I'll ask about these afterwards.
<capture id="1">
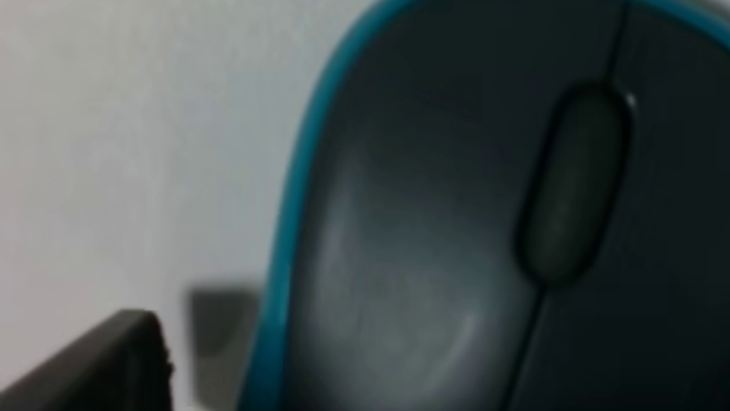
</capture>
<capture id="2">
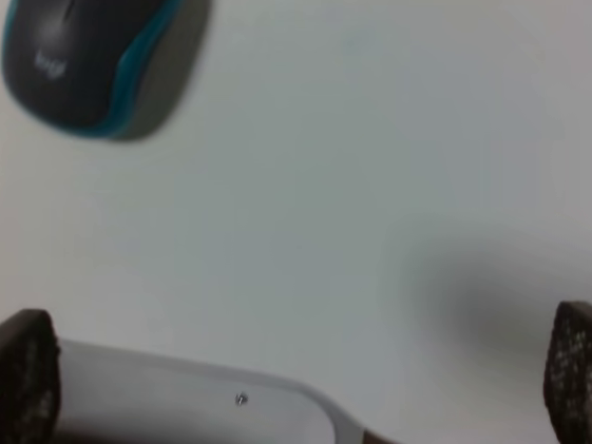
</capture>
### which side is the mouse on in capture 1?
right

